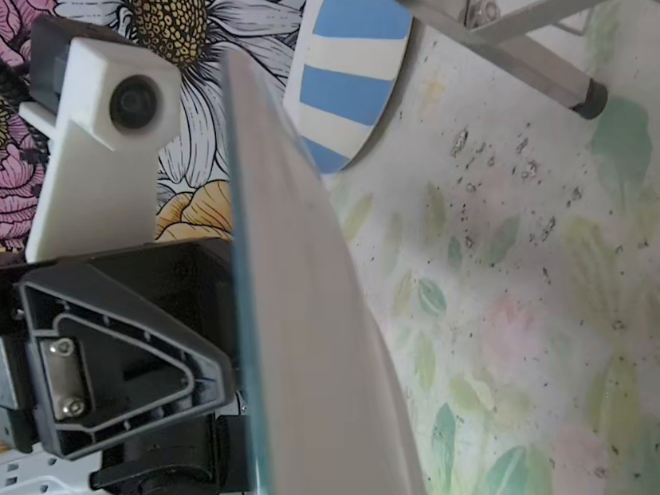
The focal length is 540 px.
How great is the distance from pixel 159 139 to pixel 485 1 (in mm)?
138

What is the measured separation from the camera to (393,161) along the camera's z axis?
41.9 centimetres

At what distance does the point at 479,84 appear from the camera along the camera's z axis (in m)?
0.338

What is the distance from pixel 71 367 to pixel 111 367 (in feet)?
0.041

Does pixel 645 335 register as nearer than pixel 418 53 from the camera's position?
Yes

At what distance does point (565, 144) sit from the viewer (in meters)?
0.265

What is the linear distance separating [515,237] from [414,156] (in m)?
0.127

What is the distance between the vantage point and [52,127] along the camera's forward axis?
0.218 meters

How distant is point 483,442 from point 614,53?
19.7 centimetres

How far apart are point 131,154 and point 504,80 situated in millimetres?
209

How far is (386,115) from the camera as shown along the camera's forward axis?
1.442 feet

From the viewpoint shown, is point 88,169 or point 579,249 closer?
point 88,169

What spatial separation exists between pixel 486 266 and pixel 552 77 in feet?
0.353

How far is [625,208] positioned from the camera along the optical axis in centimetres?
22.6

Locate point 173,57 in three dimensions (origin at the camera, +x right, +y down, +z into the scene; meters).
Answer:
(-0.163, -0.189, 0.648)

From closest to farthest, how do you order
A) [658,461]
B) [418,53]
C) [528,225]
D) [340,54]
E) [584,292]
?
[658,461]
[584,292]
[528,225]
[418,53]
[340,54]

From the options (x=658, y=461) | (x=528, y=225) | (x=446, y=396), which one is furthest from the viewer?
(x=446, y=396)

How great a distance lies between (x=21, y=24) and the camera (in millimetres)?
597

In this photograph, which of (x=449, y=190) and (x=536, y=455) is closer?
(x=536, y=455)

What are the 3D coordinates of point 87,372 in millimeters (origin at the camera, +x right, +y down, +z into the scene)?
(-80, 41, 196)

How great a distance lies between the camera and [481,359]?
29.3cm

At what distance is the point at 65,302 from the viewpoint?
0.192 meters

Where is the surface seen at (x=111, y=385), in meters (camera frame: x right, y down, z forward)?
(-0.073, 0.046, 0.197)
